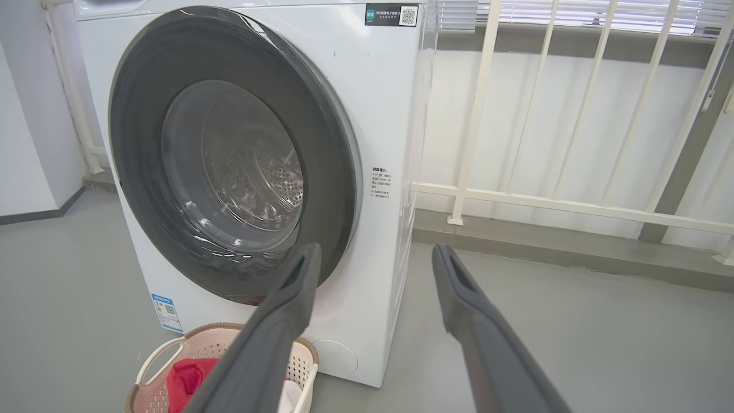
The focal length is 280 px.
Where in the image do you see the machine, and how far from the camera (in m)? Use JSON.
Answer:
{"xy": [378, 115], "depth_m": 0.391}

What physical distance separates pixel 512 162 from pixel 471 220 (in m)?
0.317

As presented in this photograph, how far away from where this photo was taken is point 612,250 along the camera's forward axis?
111.5 cm

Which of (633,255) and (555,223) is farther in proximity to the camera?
(555,223)

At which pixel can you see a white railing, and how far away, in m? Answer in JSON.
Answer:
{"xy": [573, 203], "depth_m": 1.134}

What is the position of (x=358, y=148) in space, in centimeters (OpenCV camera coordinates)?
(-0.7, -8.2, 41.9)

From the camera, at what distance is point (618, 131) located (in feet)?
3.549

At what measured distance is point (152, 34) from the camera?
38.7 centimetres

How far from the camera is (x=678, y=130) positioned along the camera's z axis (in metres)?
1.024

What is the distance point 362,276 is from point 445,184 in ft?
3.009

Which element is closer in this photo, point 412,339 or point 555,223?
point 412,339

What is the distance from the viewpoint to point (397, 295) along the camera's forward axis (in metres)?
0.603

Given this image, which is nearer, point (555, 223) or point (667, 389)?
point (667, 389)

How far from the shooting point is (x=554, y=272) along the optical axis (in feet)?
3.510

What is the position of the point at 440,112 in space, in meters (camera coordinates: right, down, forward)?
(0.330, -0.394, 1.216)

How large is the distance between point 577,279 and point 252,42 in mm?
1243

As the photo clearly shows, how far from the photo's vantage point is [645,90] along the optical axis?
3.245 ft

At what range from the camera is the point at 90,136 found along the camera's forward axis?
4.926 ft

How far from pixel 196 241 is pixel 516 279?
1.018m
